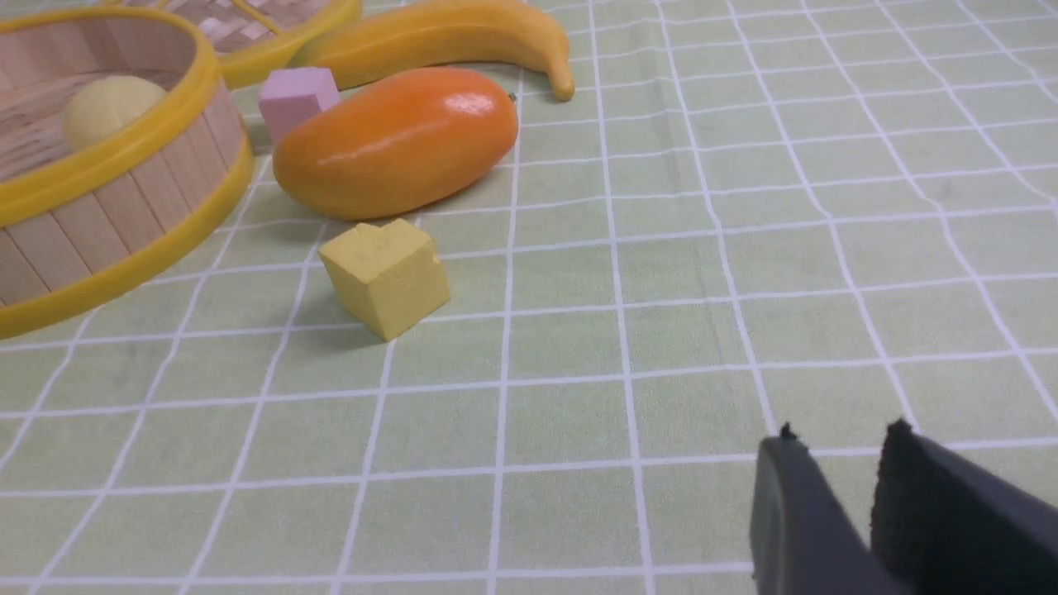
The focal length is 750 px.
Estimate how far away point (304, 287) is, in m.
0.353
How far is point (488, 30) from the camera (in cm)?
47.8
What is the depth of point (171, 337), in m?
0.336
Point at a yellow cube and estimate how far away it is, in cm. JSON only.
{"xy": [385, 277], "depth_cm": 30.5}
